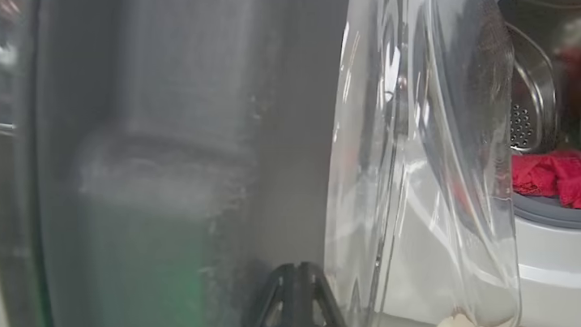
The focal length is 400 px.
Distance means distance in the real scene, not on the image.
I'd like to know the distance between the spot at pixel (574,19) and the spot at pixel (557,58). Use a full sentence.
As the crow flies, the spot at pixel (574,19) to the spot at pixel (557,58) is 6.6 cm.
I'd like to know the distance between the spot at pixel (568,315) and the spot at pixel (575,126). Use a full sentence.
As the crow flies, the spot at pixel (568,315) to the spot at pixel (575,126) is 38.5 cm.
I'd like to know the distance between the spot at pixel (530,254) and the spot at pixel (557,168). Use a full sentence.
As the crow flies, the spot at pixel (530,254) to the spot at pixel (557,168) is 11.9 cm.
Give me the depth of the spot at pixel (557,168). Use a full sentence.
The z-distance from the camera to the spot at pixel (557,168) is 50.0 cm.
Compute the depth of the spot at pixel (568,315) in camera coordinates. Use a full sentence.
The distance from the camera to the spot at pixel (568,315) is 48.9 cm.
